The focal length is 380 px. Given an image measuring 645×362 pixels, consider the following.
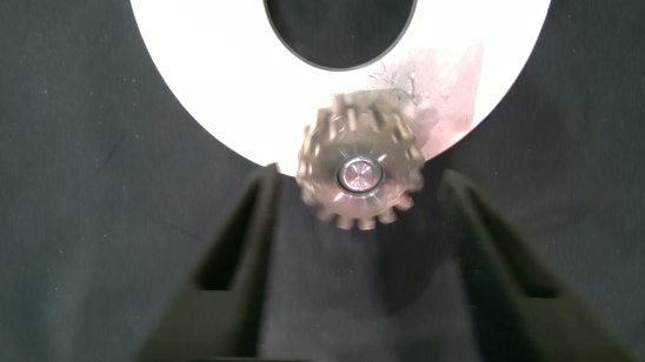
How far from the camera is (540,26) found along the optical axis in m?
0.129

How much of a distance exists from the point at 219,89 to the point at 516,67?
106 millimetres

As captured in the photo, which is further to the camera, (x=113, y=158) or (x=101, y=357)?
(x=101, y=357)

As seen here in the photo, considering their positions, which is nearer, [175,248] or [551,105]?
[551,105]

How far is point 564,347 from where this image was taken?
0.223ft

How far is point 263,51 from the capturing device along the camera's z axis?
134 mm

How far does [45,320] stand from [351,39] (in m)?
0.209

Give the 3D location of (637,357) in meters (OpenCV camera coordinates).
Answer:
(0.177, 0.099, 0.206)

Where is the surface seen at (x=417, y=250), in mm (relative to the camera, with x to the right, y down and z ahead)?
(44, 33, 177)

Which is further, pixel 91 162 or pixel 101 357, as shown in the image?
pixel 101 357

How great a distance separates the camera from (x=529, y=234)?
17.1 centimetres

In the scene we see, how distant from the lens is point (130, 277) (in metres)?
0.186

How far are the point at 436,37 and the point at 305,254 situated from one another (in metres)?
0.107

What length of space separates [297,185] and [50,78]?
0.102 metres

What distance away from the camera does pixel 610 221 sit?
6.61 inches

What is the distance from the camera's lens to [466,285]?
0.103 meters

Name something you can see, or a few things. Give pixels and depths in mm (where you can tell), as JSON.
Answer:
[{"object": "small blunt-toothed gear", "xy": [358, 174], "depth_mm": 119}, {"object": "white ring plate", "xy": [199, 76]}]

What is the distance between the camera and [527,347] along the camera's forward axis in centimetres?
7.1
